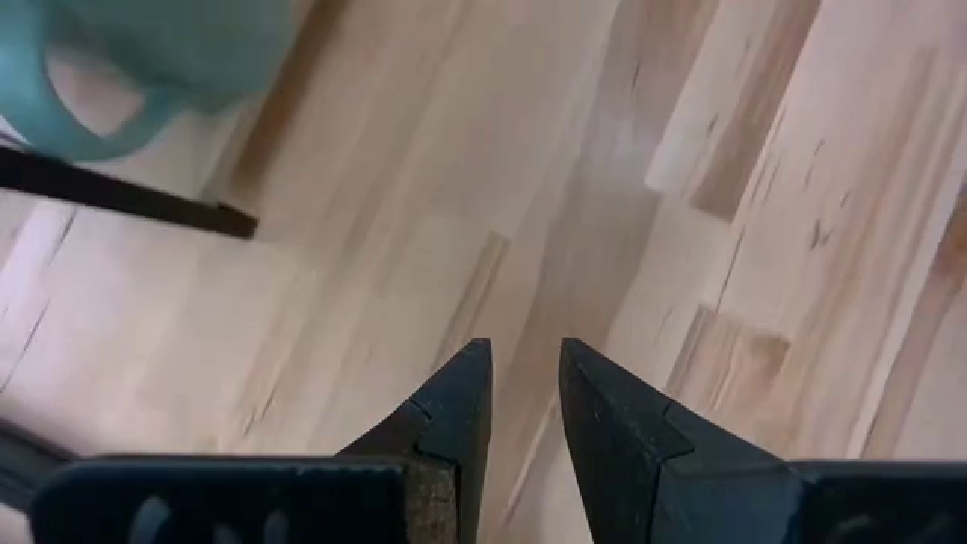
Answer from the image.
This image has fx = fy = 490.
Along the approach direction, how far must the gripper still advance to reach the teal mug at pixel (197, 50)? 7.2 cm
Sideways move to line up with the teal mug at pixel (197, 50), please. 10.2 cm left
